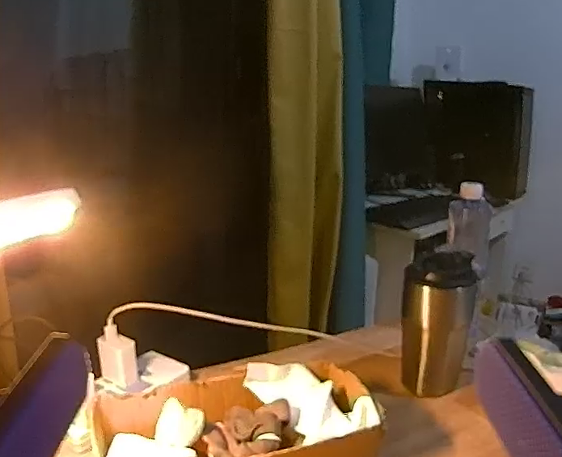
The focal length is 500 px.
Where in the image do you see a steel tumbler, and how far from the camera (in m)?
[435,323], 0.541 m

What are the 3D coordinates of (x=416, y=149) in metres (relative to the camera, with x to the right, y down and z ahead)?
(0.528, -0.307, 1.871)

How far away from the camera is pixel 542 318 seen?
194.6 centimetres

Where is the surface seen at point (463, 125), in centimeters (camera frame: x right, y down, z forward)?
(72.5, -40.2, 184.3)

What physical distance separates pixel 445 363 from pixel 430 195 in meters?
1.276

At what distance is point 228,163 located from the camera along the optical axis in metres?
1.186

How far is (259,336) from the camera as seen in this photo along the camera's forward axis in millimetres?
1255

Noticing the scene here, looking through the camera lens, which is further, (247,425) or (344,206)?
(344,206)

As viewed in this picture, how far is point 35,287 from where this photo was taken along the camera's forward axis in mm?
855

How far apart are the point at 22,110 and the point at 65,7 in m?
0.250

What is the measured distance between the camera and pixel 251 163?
3.775 feet

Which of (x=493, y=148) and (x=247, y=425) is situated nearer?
(x=247, y=425)

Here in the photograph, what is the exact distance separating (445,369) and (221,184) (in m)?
0.770

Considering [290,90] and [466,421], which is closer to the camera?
[466,421]

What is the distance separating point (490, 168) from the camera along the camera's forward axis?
5.907 ft

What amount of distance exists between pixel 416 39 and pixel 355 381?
198.5cm

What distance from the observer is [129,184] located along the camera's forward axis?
1047 mm

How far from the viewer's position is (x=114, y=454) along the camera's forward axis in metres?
0.389
